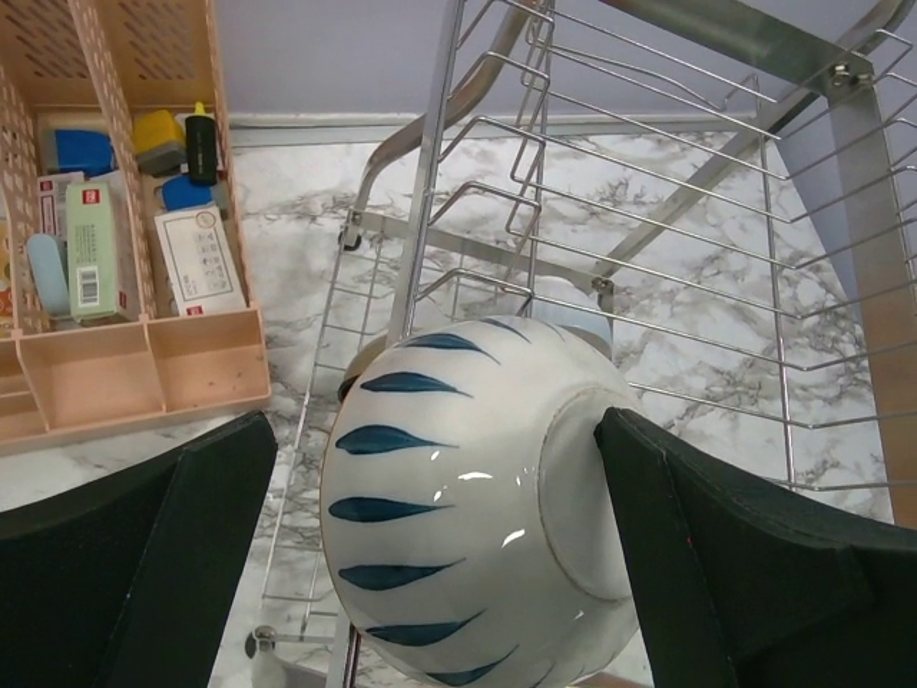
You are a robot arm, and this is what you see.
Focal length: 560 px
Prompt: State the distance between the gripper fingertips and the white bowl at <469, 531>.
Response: I estimate 33 mm.

